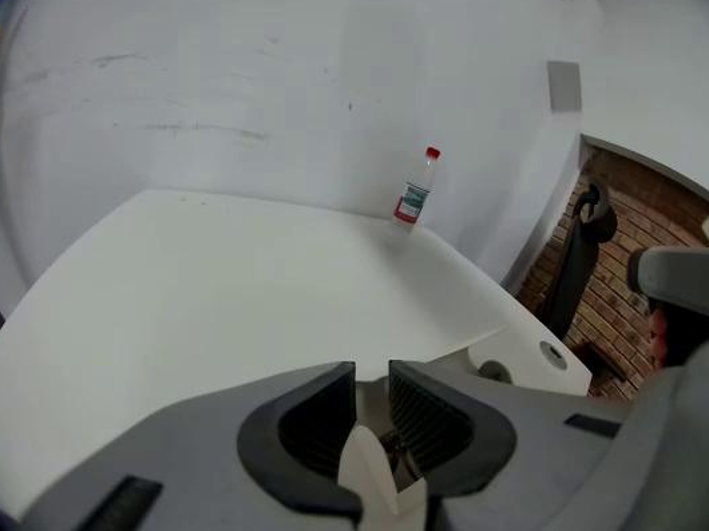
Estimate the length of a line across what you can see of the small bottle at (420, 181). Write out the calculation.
Physical size: about 22.0 cm
Endpoints: (400, 227), (435, 149)
Apparent size = sqrt((435 - 400)^2 + (227 - 149)^2) = 85 px
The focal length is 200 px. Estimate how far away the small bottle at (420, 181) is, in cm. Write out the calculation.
Distance from the camera = focal length * physical size / apparent size = 200 * 22.0 / 85 = 51.8 cm
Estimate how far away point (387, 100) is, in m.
0.432
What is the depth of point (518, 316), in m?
0.355
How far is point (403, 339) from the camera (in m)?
0.226
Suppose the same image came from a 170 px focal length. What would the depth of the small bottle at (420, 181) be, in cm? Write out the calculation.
Distance from the camera = focal length * physical size / apparent size = 170 * 22.0 / 85 = 44.0 cm
